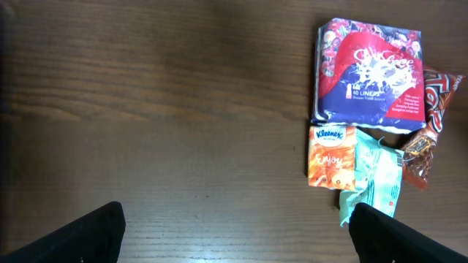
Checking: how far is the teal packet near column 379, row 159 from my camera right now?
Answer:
Looks like 286 mm.
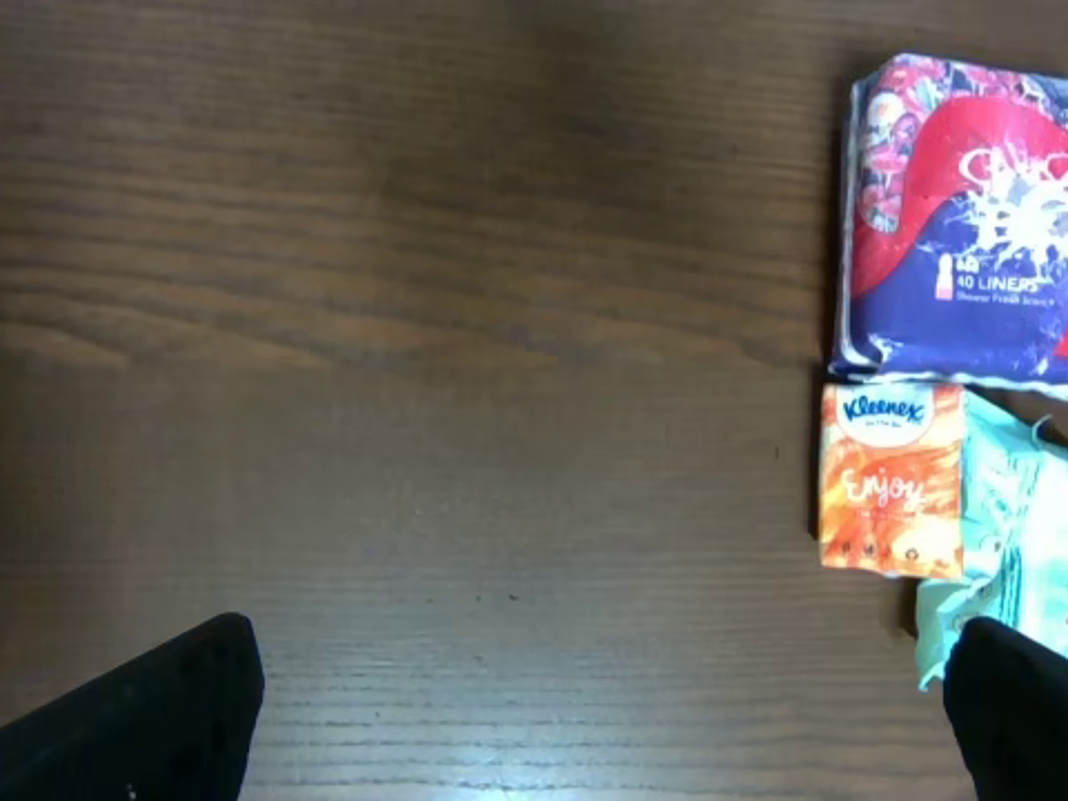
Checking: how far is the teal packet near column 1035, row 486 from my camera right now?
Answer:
Looks like 286 mm.
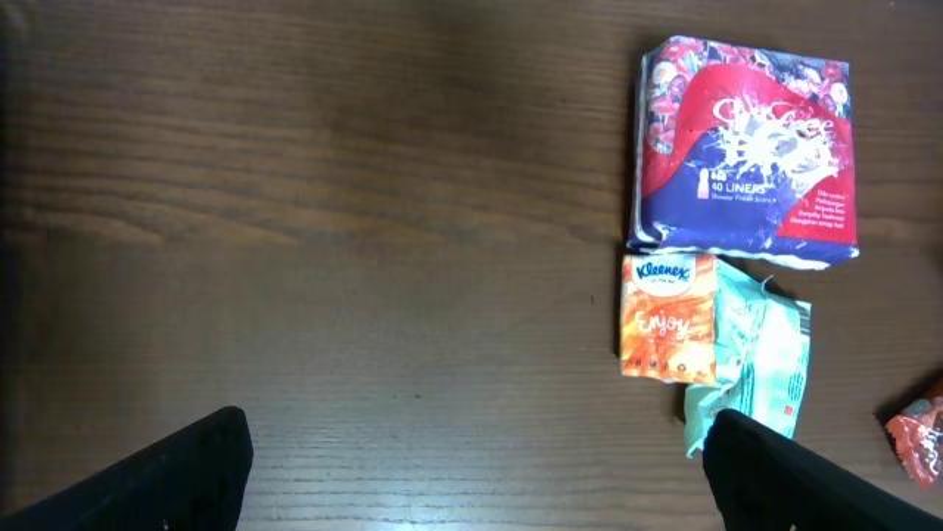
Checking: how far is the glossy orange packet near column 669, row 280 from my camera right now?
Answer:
Looks like 281 mm.
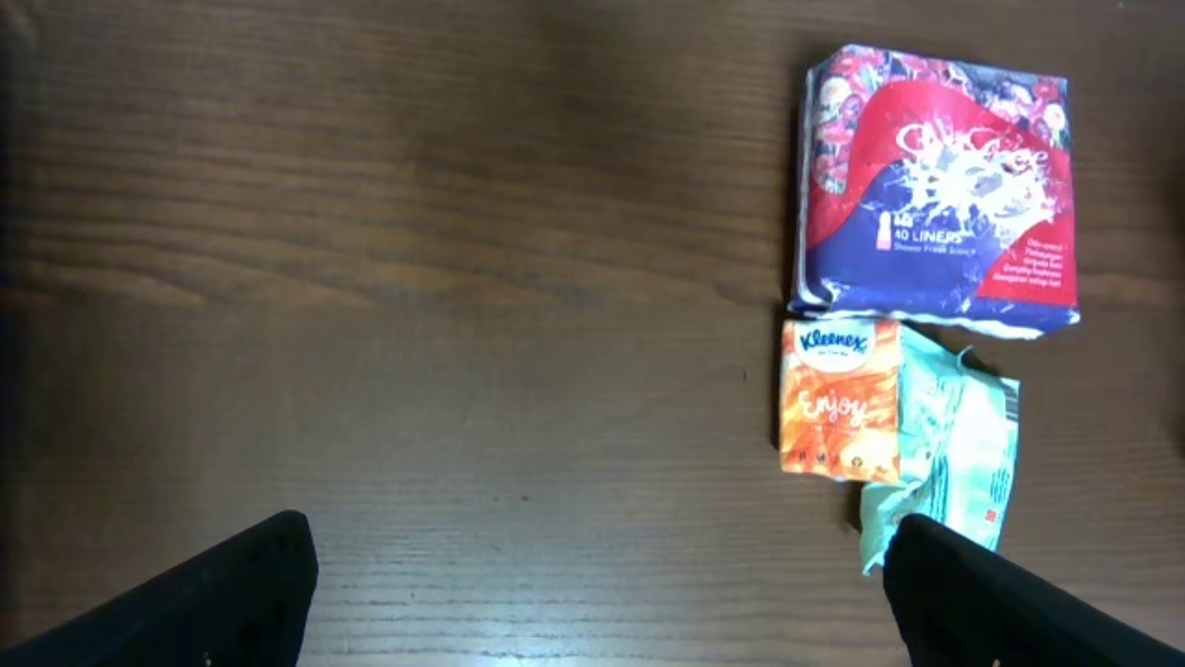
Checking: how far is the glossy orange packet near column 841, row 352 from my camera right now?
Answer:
Looks like 280 mm.
